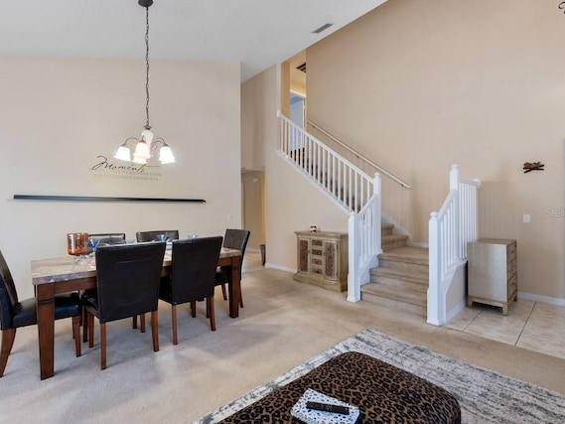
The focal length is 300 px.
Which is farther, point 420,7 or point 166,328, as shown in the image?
point 420,7

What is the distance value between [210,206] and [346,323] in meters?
2.88

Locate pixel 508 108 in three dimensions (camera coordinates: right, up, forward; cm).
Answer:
(317, 145, 431)

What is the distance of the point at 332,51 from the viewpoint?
6.49 metres

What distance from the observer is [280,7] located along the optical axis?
12.7ft

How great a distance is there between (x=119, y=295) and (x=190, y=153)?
290 centimetres

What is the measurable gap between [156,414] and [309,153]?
473cm

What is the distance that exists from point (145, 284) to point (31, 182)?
93.8 inches

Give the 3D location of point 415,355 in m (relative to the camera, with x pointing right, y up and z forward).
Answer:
(1.13, -1.23, 2.61)

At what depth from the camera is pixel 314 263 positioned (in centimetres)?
494

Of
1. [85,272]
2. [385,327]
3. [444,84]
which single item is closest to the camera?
[85,272]

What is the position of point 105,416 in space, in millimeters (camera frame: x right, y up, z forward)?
(-1100, -1271, 1870)

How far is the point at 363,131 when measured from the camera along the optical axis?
5971 mm

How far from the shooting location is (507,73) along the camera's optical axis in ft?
14.1

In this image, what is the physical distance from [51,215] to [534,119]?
21.1 feet

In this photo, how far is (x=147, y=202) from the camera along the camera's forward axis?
176 inches

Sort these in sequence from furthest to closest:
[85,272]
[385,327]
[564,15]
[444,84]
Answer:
[444,84] > [564,15] > [385,327] > [85,272]

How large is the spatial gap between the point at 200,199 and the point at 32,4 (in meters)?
2.93

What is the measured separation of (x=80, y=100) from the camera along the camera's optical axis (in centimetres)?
395

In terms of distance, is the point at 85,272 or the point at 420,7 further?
the point at 420,7

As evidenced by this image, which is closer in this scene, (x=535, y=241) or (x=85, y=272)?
(x=85, y=272)

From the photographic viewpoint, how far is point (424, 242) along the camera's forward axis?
5206mm

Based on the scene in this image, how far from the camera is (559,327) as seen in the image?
3271 millimetres
